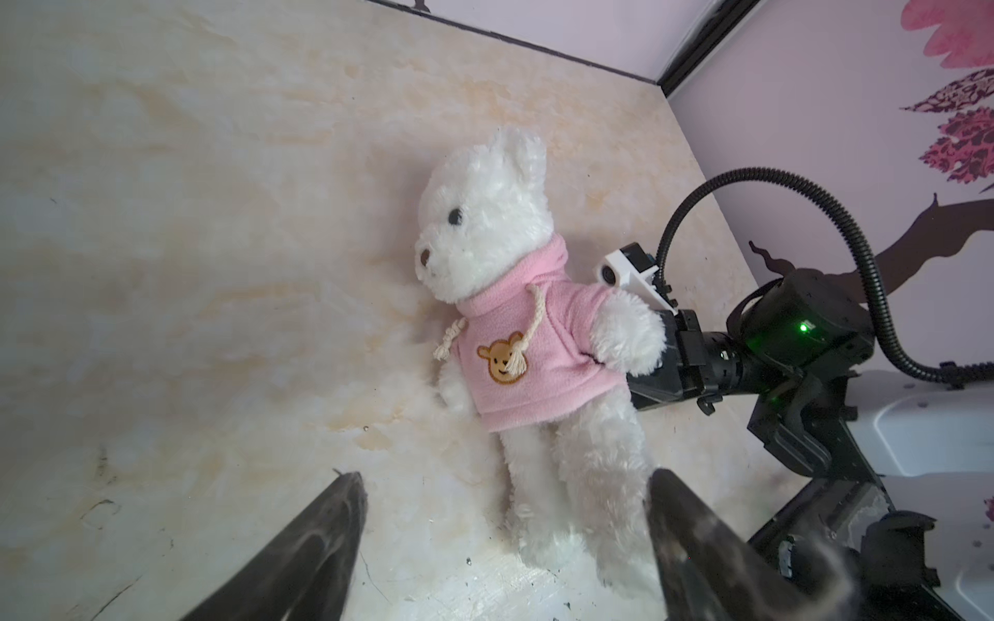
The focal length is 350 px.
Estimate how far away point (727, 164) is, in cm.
70.5
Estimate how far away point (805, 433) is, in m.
0.28
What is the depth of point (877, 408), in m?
0.25
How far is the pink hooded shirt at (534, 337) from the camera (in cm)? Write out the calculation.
True size ≈ 11.1 cm
Edges: (463, 373), (600, 305)
Size in pixels = √((600 - 463)² + (373 - 305)²) = 153 px
Depth = focal length × true size / size in pixels = 350 × 11.1 / 153 = 25.4 cm
